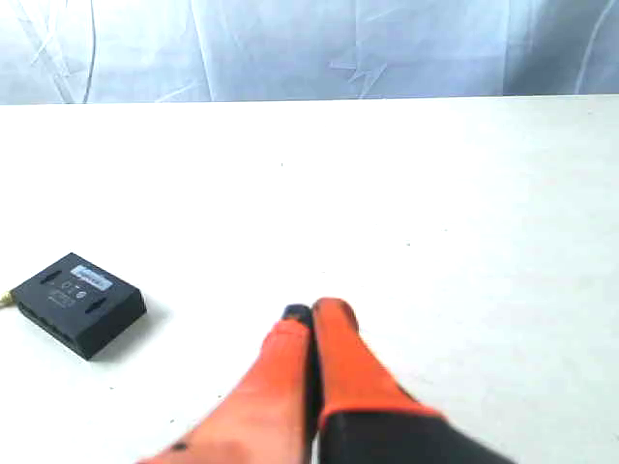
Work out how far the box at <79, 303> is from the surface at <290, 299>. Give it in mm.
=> 150 mm
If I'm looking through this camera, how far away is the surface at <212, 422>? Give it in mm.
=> 69 mm
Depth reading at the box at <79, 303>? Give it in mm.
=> 340 mm
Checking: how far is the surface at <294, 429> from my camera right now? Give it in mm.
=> 67 mm
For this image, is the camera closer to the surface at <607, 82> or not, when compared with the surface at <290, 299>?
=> Nope
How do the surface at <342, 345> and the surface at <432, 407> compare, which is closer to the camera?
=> The surface at <342, 345>
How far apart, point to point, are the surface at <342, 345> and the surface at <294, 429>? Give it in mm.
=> 28 mm
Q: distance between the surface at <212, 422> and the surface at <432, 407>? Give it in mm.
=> 251 mm
